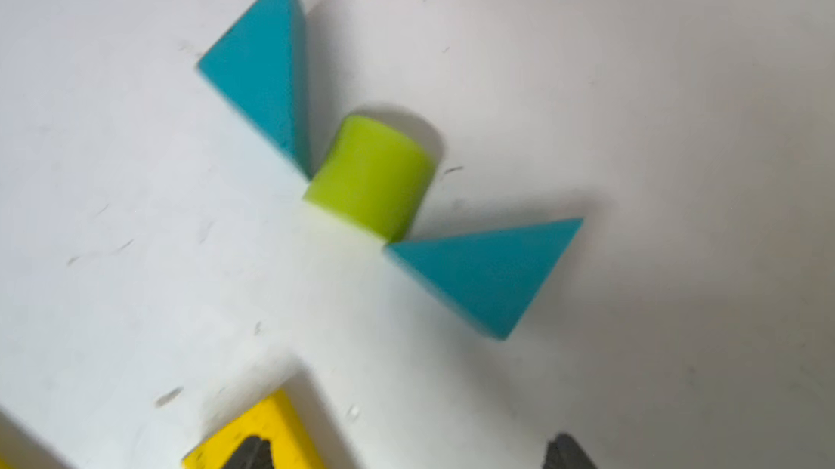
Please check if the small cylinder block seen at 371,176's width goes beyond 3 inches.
no
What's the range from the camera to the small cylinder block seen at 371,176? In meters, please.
0.154 meters
